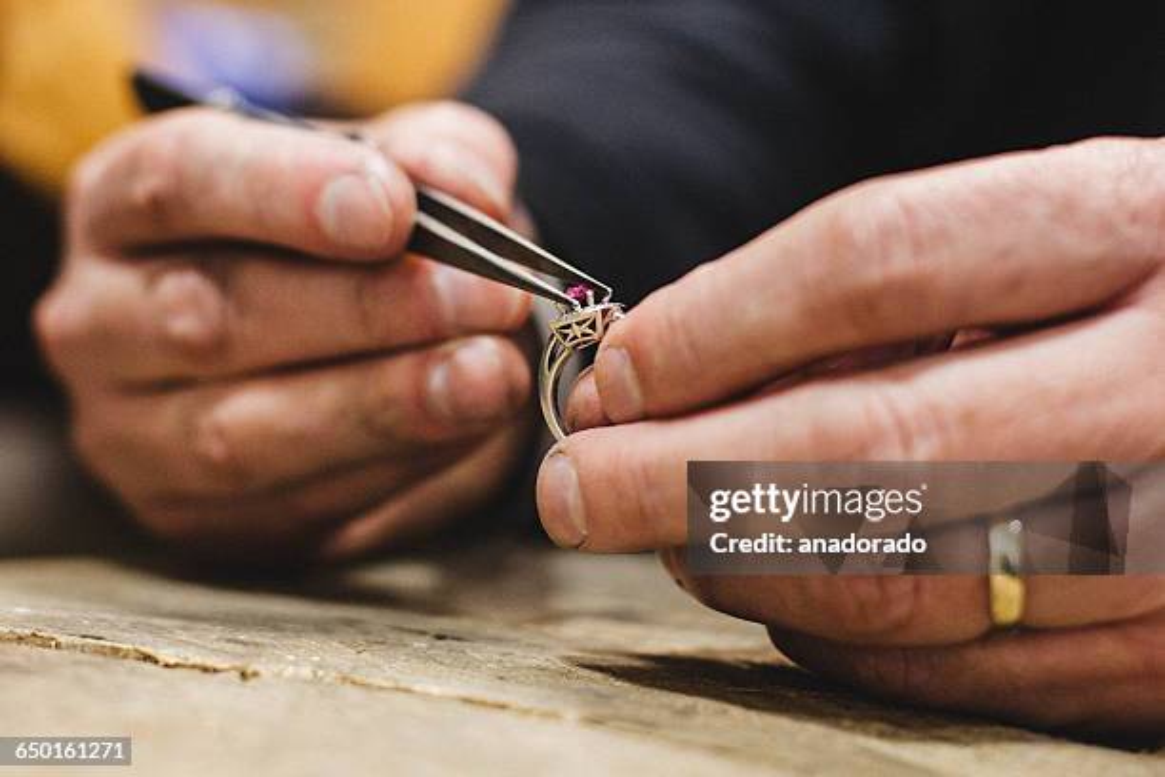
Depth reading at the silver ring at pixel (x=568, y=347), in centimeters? Roughly 26.9 cm from the viewpoint.
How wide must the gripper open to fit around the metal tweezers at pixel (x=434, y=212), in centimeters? Something like 1.1 cm.
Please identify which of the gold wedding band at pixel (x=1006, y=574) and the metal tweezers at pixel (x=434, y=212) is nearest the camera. Looks like the gold wedding band.
